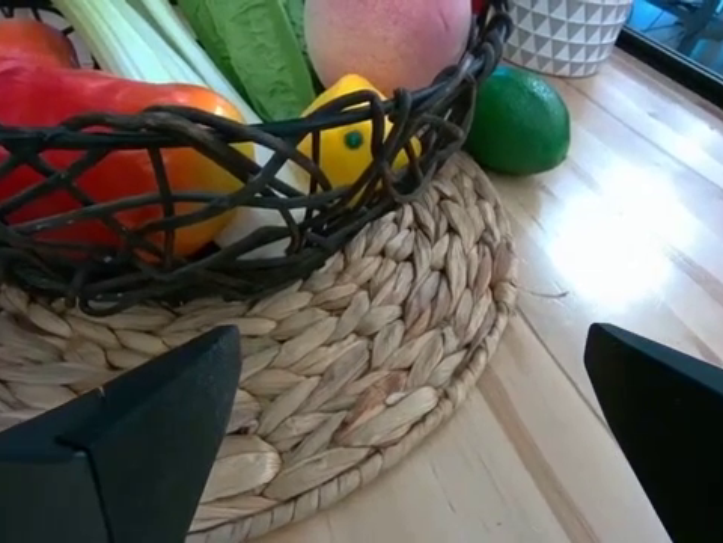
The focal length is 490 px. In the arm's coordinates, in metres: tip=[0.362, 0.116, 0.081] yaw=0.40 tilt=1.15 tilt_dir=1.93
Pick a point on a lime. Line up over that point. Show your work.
Lime: at (518, 121)
Where the gripper would land: (390, 509)
Offset right in the image ≈ 0.078 m
Offset up in the image ≈ 0.215 m
Image right, in the arm's axes = (cos(yaw), sin(yaw)) = (cos(0.40), sin(0.40)) = (0.921, 0.389)
Image up, in the arm's axes = (-sin(yaw), cos(yaw)) = (-0.389, 0.921)
Move = offset right × image right + offset up × image up = 0.078 × (0.921, 0.389) + 0.215 × (-0.389, 0.921) = (-0.012, 0.228) m
Target = tip + move = (0.362, 0.116) + (-0.012, 0.228) = (0.350, 0.344) m
Length of the move = √((-0.012)² + 0.228²) = 0.228 m
Already lined up (within 0.02 m)? 0.228 ≥ 0.02, so no
